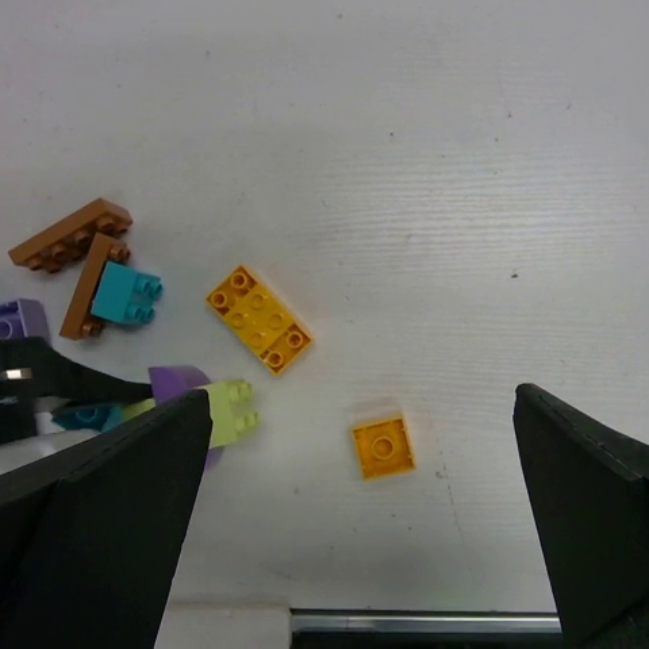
gripper to the purple brick at <18, 318>: go left or go right? Answer: Left, that's it.
Compute the distance along the gripper's forward axis from the finger tips to the purple brick at <18, 318>. Answer: The purple brick at <18, 318>: 13.2cm.
